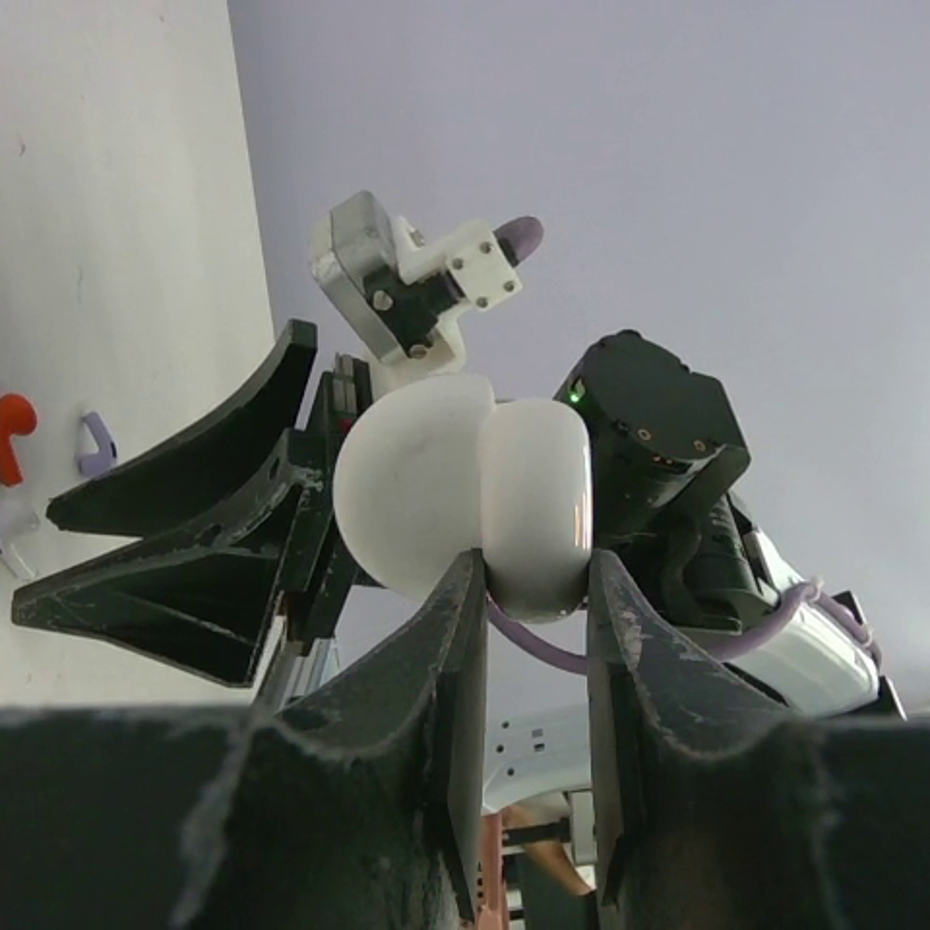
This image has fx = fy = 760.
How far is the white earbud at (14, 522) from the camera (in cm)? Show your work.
True size ≈ 2.8 cm
Edge pixels: (11, 571), (17, 496)
Size in pixels = √((17 − 11)² + (571 − 496)²) = 75 px
Distance from the camera = focal length × true size / size in pixels = 760 × 2.8 / 75 = 28.4 cm
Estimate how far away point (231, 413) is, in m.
0.273
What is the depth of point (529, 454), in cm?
13.1
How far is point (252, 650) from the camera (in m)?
0.263
